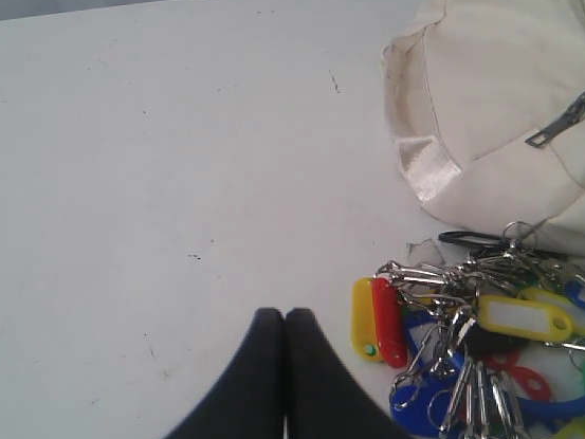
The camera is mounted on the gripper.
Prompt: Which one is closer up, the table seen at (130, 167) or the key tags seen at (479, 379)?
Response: key tags

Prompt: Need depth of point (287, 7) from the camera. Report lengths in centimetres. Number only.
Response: 60.1

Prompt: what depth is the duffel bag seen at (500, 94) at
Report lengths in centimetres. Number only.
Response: 31.6

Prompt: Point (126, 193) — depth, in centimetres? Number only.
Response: 38.4

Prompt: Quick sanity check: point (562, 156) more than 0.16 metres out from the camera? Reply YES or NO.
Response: YES

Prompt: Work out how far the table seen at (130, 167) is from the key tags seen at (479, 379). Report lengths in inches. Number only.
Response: 11.5

